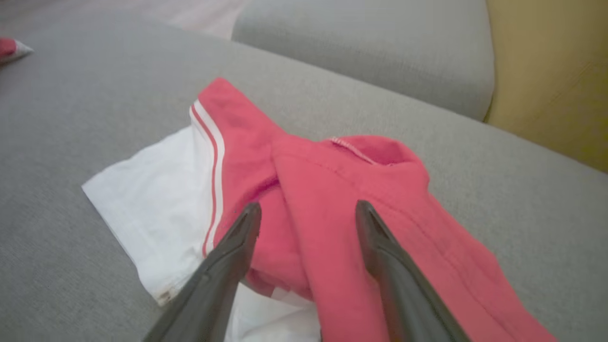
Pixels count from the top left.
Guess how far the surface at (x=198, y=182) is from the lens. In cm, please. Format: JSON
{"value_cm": 19.2}
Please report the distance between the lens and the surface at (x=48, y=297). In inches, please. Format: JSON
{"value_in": 5.9}
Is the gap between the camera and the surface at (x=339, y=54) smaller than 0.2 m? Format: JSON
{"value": false}
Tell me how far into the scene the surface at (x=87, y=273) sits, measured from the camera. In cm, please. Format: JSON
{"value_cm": 15.8}
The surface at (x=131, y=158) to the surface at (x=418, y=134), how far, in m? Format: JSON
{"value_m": 0.286}
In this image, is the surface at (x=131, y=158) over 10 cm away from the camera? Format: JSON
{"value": true}
